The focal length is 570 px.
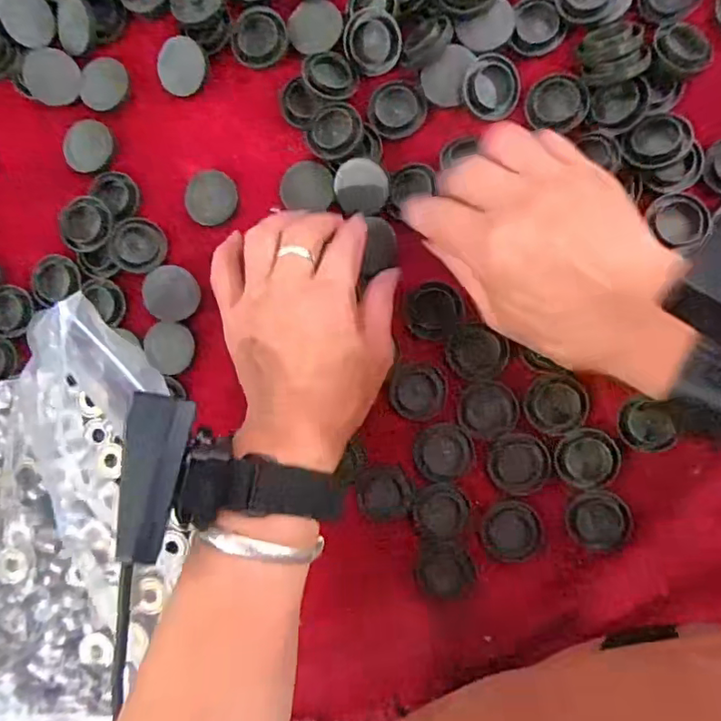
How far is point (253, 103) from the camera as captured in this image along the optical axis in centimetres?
33.9

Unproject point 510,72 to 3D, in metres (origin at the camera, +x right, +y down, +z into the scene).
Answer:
(0.083, -0.159, 0.313)

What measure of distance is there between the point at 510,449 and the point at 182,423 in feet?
0.584

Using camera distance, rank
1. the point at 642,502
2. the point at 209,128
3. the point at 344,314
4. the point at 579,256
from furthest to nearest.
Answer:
the point at 209,128 > the point at 642,502 > the point at 344,314 > the point at 579,256

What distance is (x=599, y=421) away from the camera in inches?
12.00

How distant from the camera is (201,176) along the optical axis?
343 mm

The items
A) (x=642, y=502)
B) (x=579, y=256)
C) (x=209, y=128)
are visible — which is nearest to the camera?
(x=579, y=256)

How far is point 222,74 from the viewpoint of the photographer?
34.3 centimetres

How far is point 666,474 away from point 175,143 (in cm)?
33.7

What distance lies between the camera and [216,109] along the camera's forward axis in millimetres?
344

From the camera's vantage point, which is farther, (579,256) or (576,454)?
(576,454)

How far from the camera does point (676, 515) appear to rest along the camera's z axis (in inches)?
11.63

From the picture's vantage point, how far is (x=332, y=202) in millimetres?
332

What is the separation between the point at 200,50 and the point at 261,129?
0.063 m

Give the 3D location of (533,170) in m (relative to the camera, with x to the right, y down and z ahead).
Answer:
(0.071, -0.078, 0.233)

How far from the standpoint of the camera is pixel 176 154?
34.4 cm

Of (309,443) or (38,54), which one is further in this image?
(38,54)

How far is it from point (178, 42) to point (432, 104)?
16.0 centimetres

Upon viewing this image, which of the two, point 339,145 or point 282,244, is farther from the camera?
point 339,145

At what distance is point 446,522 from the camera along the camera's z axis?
0.321m

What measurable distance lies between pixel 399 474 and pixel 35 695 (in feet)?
0.810

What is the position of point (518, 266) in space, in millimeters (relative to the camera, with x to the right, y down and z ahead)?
(61, -36, 218)

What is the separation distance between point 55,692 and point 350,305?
0.934 feet
